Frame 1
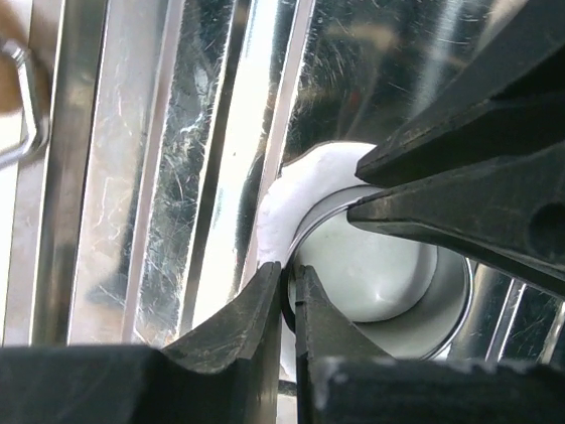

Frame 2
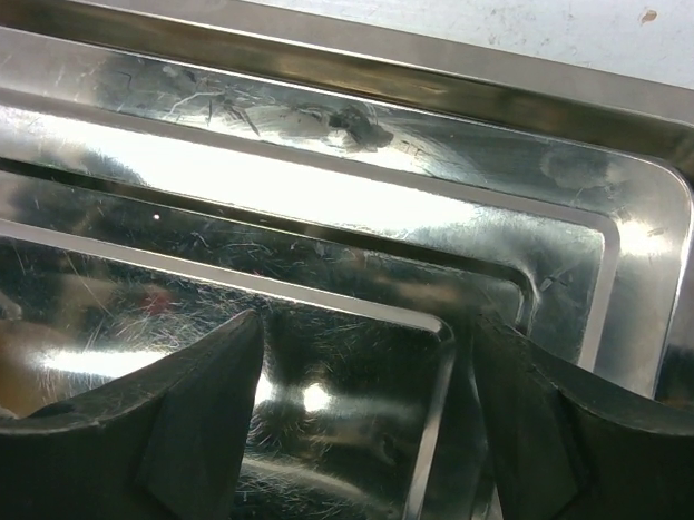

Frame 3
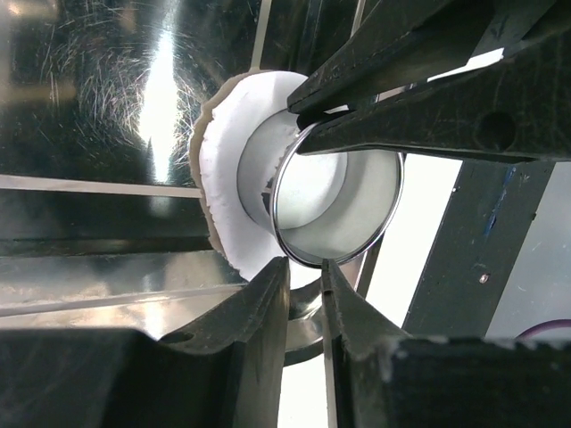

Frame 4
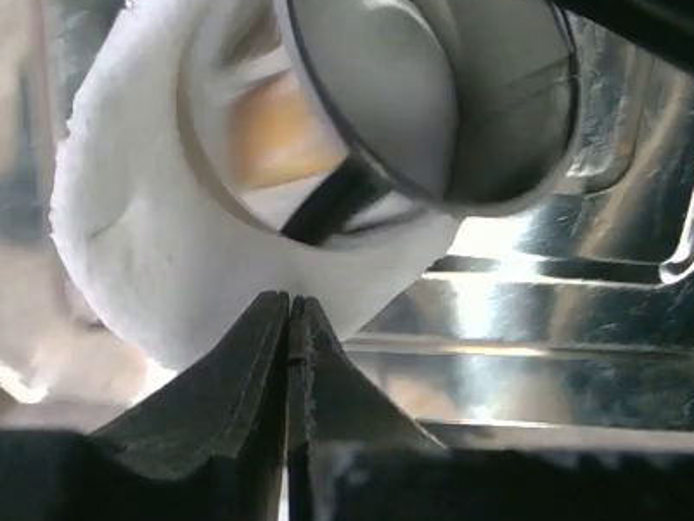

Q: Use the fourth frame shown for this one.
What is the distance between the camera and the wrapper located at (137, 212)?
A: 0.173 meters or so.
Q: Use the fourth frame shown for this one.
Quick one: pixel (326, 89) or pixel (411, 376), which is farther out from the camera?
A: Pixel (411, 376) is further away.
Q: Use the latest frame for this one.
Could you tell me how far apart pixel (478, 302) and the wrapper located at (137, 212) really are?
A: That's roughly 0.085 meters.
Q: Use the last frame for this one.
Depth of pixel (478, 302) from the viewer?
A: Pixel (478, 302) sits about 0.186 meters away.
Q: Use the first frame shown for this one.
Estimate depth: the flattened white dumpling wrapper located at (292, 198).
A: About 0.160 meters from the camera.
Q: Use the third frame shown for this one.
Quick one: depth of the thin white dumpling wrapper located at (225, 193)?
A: Its depth is about 0.150 meters.
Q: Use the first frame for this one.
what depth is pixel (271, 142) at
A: It's roughly 0.160 meters from the lens.
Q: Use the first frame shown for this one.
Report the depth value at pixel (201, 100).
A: It's 0.156 meters away.
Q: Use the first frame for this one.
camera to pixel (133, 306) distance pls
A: 0.170 meters.
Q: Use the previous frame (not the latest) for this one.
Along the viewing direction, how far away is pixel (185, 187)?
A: That's 0.149 meters.
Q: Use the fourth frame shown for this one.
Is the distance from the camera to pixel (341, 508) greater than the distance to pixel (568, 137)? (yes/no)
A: no
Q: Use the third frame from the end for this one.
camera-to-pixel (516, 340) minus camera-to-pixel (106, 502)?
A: Pixel (516, 340) is 0.051 meters farther back.
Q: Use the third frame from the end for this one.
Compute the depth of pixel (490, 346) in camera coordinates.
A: Depth: 0.121 meters.
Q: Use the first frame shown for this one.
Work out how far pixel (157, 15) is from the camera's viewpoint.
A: Somewhere near 0.153 meters.
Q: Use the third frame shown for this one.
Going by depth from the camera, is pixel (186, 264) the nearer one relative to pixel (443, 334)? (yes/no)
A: yes
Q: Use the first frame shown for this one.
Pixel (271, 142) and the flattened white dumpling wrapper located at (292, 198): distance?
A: Best guess: 0.022 meters.
